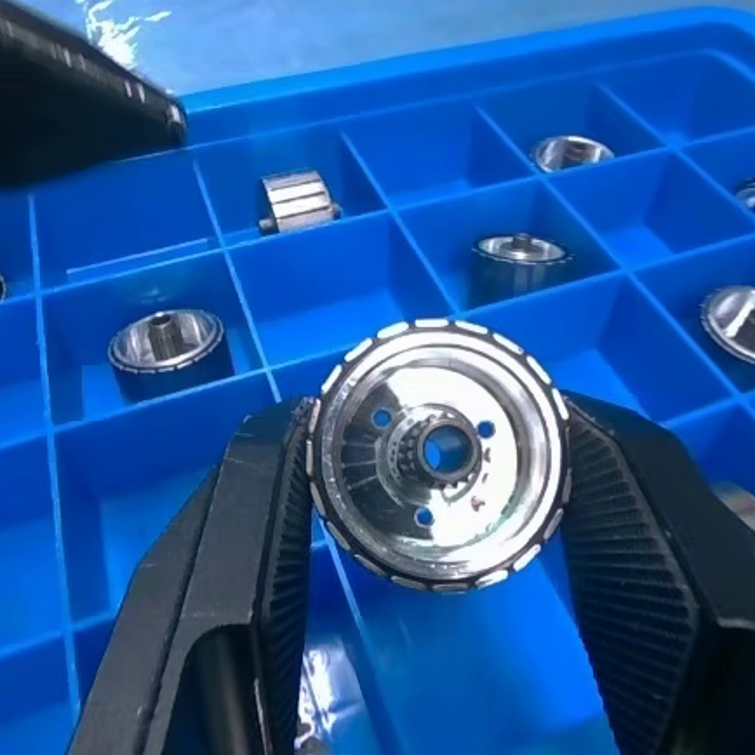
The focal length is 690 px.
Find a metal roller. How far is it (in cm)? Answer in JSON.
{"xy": [439, 442], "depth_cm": 9.3}
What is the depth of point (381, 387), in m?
0.095
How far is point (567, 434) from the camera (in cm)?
8.9
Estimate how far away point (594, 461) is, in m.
0.082
